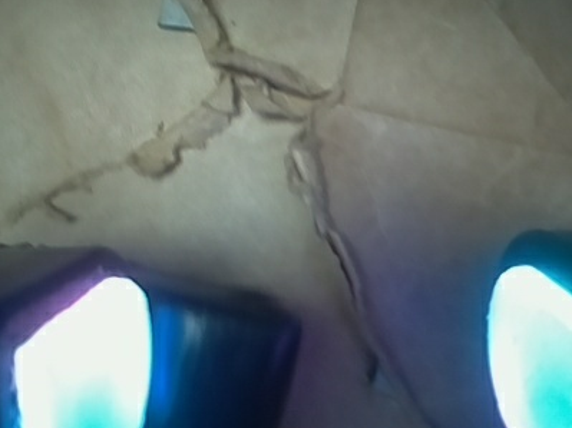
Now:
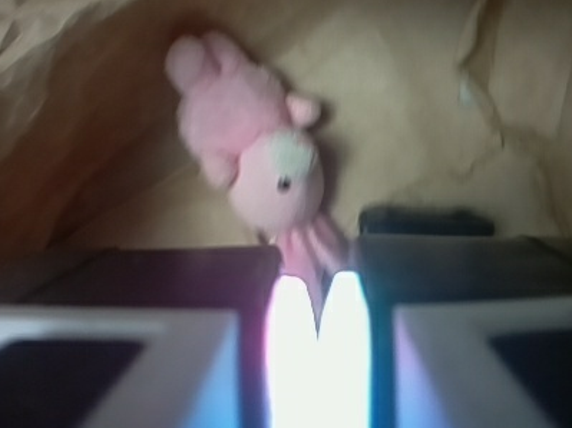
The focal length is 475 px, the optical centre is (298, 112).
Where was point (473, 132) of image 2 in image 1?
[185, 82]
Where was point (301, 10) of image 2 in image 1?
out of view
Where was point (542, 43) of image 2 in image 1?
out of view
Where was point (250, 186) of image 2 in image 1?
out of view
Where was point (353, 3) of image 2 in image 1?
out of view
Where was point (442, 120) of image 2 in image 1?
[126, 59]
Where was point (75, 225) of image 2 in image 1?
out of view
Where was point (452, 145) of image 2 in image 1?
[142, 107]
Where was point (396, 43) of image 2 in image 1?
out of view
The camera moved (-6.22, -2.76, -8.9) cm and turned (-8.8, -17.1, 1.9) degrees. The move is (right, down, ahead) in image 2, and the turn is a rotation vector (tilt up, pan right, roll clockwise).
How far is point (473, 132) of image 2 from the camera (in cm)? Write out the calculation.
Match in image 1: (185, 82)
Lens distortion: small
Without the rotation = (185, 82) rotated by (8.8, 17.1, -1.9) degrees = (326, 10)
Shift in x = 326 - 473 = -147 px
Pixels from centre = 326 - 298 = 28 px
Depth = (focal length * move right - pixels from centre * move ahead) / shift = (475 * (-6.22) - 28 * (-8.9)) / (-147) = (-2954.5 - (-249.2)) / (-147) = -2705.3 / (-147) = 18.4 cm
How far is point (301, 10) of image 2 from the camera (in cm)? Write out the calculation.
Match in image 1: out of view, so can't triangulate
Estimated depth: about 19.1 cm
